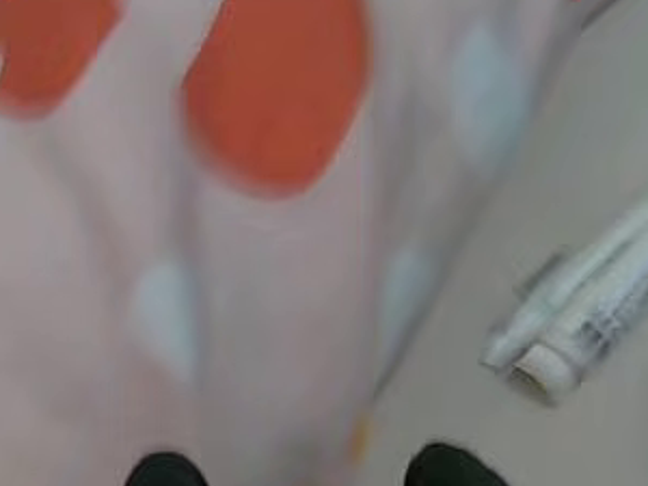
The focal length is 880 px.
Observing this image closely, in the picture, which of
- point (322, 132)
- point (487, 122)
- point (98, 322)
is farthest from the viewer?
point (487, 122)

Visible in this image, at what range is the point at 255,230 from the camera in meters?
0.20

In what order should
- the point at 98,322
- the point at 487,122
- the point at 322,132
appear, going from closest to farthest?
the point at 98,322
the point at 322,132
the point at 487,122

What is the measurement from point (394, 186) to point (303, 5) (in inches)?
1.96

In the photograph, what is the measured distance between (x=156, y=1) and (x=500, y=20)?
10.0 centimetres

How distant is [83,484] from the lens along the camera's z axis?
0.17 metres

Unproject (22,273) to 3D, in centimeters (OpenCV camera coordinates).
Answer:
(-6.3, 0.6, 17.8)

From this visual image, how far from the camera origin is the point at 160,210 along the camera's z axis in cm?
19.0

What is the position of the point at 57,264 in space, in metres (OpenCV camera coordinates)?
(-0.056, 0.004, 0.180)

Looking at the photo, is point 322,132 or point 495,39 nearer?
point 322,132

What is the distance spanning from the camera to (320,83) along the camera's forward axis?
0.22 metres

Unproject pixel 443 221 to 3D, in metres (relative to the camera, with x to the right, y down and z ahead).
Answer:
(0.032, -0.005, 0.246)

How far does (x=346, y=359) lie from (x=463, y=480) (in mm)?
116

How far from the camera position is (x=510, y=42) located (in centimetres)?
26.2

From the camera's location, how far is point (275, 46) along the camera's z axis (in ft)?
0.71

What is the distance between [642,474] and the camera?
0.26m

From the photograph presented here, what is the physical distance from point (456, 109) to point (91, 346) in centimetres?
12.2

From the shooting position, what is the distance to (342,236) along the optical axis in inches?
8.28

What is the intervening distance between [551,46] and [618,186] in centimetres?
7.9

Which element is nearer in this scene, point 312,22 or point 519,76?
point 312,22

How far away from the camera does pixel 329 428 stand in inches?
8.20
